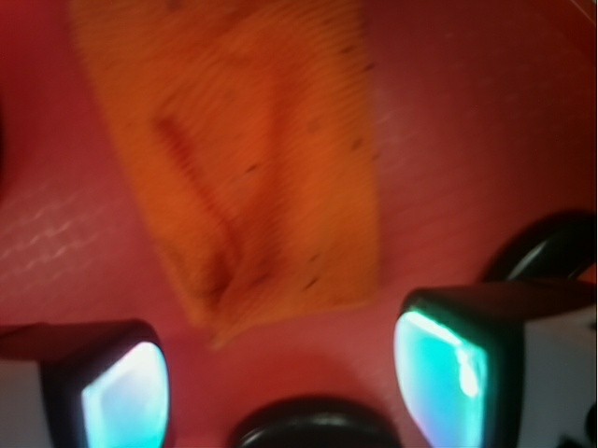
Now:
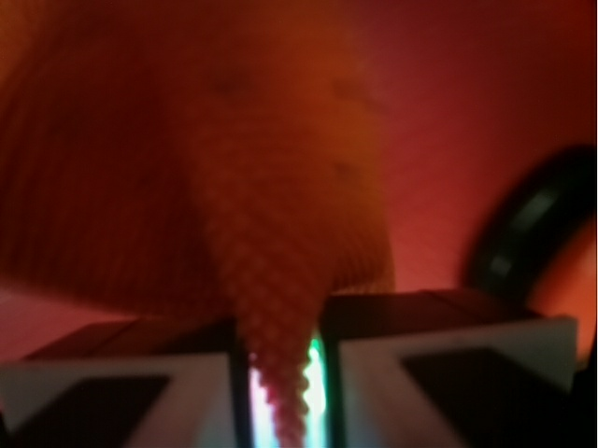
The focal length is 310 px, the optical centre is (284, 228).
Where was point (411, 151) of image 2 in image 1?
[430, 196]
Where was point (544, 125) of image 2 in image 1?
[548, 193]
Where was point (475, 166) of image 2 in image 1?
[485, 219]
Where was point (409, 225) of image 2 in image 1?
[423, 262]
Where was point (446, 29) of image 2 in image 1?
[465, 104]
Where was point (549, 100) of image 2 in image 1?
[553, 172]
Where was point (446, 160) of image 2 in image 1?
[459, 209]
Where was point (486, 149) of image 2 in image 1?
[495, 206]
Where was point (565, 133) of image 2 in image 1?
[568, 202]
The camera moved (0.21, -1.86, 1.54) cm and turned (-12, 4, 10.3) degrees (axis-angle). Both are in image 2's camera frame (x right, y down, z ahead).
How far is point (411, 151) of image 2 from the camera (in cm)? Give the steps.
Match in image 1: (430, 196)
Lens distortion: small
With the camera's turn undone = (430, 196) rotated by (12, -4, -10.3) degrees = (397, 105)
Shift in y = 105 - 151 = -46 px
Pixels from centre = 105 - 228 = -123 px
Depth = (focal length * move down - pixels from centre * move ahead) / shift = (310 * (-1.86) - (-123) * 1.54) / (-46) = (-576.6 - (-189.42)) / (-46) = -387.18 / (-46) = 8.4 cm
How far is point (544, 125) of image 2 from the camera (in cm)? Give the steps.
Match in image 1: (548, 193)
Lens distortion: too large to triangulate
Depth: about 8.7 cm
